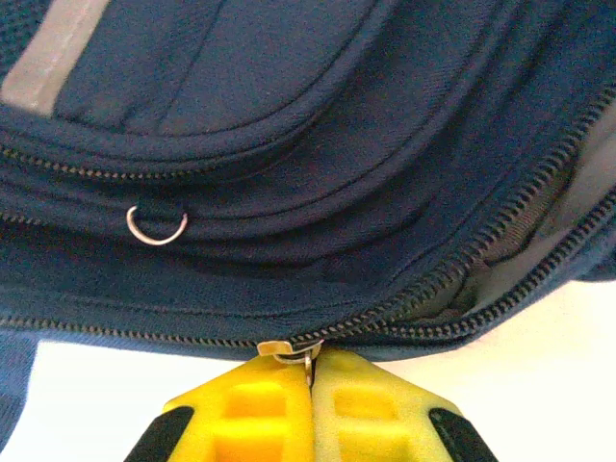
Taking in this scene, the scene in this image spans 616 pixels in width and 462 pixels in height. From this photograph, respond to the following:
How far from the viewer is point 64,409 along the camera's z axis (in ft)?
0.470

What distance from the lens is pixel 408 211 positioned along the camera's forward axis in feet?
0.361

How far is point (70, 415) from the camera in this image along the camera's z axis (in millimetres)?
143

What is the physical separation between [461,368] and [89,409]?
14.0 cm

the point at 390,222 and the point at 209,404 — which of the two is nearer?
the point at 209,404

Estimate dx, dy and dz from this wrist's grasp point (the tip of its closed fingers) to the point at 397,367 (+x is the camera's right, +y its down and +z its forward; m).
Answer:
(0.031, 0.016, 0.042)

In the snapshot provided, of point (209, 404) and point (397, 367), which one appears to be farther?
point (397, 367)

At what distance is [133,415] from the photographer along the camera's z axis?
0.141m

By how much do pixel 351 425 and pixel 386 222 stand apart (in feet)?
0.207

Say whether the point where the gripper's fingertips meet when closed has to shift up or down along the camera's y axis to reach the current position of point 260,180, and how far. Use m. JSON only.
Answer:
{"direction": "up", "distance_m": 0.048}

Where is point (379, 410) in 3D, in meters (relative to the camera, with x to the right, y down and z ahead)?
(0.014, 0.034, 0.072)

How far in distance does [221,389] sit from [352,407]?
2.5 centimetres

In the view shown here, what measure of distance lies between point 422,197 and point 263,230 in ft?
0.154

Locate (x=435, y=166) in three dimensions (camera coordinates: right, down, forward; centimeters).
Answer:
(3.8, -1.9, 11.0)

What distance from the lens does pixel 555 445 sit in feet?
0.429

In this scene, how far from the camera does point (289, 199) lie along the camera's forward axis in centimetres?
10.9

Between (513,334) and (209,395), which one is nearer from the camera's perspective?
(209,395)

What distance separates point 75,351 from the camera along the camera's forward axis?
0.145 metres

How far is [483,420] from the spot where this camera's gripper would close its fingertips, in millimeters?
80

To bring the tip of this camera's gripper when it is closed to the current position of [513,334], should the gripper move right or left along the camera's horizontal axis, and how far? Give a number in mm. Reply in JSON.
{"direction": "right", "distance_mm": 73}

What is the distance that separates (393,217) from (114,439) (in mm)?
132

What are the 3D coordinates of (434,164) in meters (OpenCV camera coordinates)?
(0.037, -0.019, 0.110)

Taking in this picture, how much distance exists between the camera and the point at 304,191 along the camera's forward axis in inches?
4.29

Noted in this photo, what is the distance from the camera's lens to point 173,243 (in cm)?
11.3

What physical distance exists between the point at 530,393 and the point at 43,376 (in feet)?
0.595
